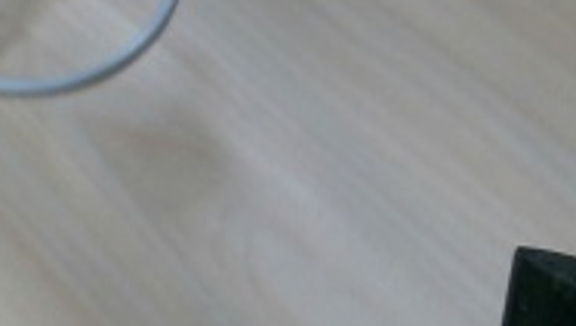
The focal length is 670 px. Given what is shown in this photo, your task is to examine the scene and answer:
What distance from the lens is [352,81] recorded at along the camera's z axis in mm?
306

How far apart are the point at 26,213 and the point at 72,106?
52 millimetres

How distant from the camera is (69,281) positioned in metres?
0.25

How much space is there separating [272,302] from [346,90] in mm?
101

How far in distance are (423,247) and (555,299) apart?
0.19 m

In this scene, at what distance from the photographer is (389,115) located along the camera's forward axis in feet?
0.99

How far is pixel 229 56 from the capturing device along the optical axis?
30.3 cm

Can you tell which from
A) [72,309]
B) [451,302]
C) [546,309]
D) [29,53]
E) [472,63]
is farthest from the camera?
[472,63]

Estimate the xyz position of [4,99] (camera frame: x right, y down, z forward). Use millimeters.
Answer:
(-122, -28, 278)

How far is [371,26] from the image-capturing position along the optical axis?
12.57 inches

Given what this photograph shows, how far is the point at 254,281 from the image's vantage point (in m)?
0.26

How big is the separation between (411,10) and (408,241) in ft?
0.36

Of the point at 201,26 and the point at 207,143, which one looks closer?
the point at 207,143

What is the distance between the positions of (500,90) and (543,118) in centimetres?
2.1

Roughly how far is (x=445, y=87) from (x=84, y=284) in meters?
0.17

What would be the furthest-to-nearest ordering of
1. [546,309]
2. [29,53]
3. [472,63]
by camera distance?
[472,63] > [29,53] > [546,309]

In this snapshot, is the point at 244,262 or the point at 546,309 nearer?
the point at 546,309

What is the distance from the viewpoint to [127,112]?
0.28 meters

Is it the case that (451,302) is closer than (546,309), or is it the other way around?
(546,309)

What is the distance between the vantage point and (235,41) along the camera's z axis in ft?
1.01

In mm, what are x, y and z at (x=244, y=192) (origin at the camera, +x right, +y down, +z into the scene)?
(-18, 12, 276)

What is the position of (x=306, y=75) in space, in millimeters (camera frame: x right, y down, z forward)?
(6, -38, 304)

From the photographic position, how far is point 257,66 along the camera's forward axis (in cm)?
30.3
